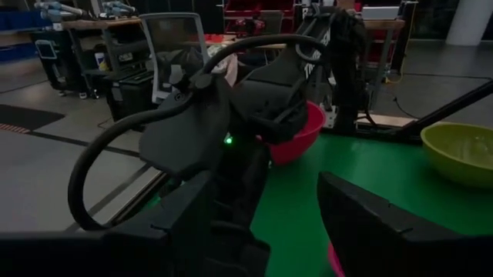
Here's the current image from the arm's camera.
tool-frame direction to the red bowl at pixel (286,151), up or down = down
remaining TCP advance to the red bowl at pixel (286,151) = 14.7 inches
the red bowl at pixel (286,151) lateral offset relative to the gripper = right 2.6 inches
